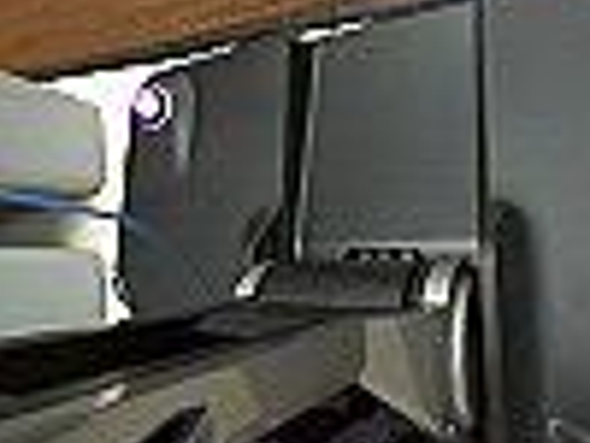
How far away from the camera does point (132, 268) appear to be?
24.15 inches

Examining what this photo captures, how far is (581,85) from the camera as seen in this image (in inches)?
15.54

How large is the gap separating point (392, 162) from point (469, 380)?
212 millimetres

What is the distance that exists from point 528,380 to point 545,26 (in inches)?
10.62

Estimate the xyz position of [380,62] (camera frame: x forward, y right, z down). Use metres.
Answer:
(0.526, 0.085, -0.159)

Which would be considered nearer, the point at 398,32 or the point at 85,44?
the point at 398,32

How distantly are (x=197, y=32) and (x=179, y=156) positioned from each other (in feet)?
1.32

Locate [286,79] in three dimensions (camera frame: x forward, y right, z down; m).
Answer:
(0.534, -0.009, -0.144)

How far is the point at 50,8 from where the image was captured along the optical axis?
110.6 centimetres

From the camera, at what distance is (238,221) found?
1.779ft

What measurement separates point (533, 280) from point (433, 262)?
0.08 metres

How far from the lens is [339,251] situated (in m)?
0.51

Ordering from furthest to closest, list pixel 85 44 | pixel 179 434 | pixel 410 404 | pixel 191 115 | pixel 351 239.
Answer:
pixel 85 44 > pixel 191 115 > pixel 351 239 > pixel 410 404 > pixel 179 434

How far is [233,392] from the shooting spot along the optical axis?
206 millimetres

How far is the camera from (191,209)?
1.894 ft

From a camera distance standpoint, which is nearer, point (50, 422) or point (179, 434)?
point (50, 422)

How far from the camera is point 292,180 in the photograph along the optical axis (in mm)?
526

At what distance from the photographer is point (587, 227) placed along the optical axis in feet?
1.25

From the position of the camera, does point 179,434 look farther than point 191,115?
No

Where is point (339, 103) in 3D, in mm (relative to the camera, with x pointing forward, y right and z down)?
(539, 45, -121)

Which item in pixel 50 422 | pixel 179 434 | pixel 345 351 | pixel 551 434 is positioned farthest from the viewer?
pixel 551 434

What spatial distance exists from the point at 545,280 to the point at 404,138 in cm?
18.0

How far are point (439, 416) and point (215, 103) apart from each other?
0.39 metres
